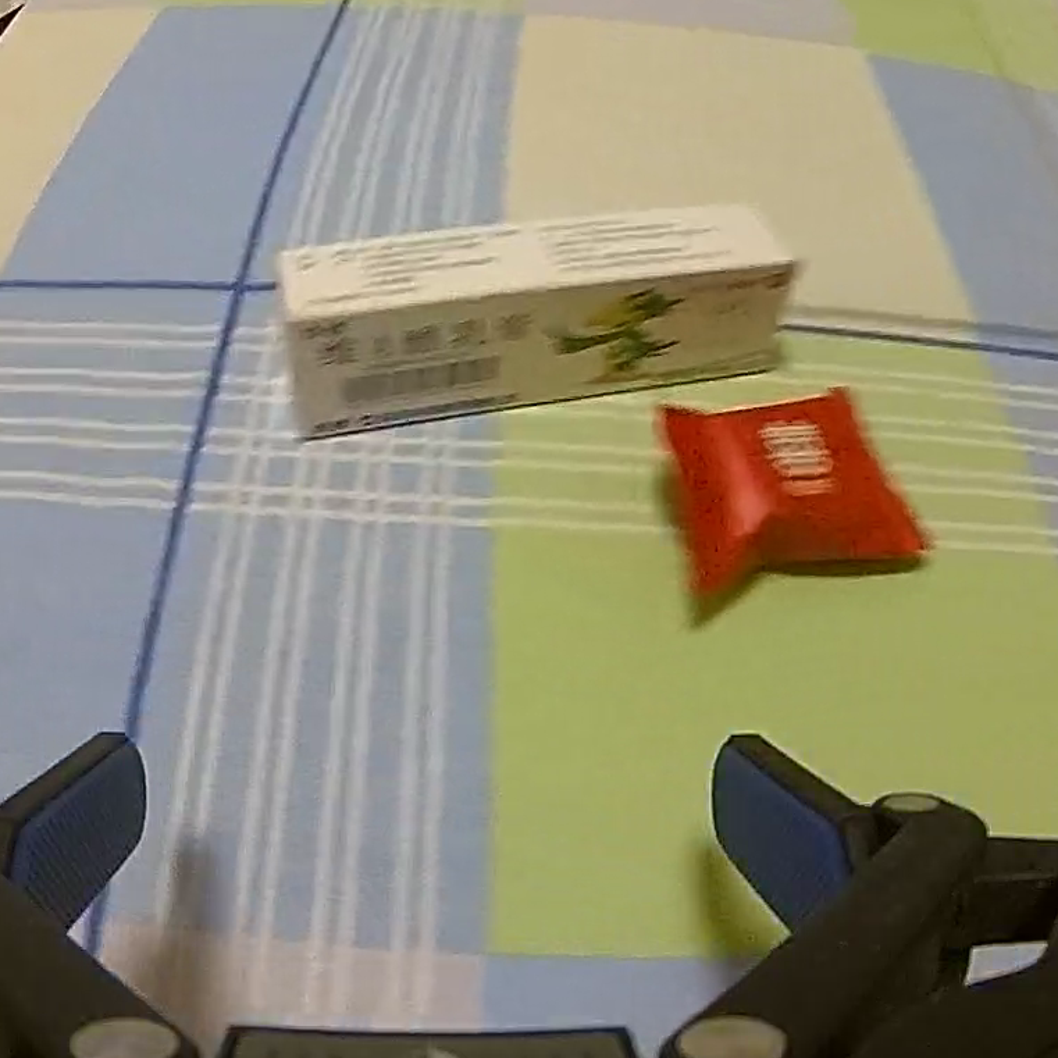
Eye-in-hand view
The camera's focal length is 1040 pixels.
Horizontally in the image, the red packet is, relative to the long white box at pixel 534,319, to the right.
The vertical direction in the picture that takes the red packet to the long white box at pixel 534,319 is up.
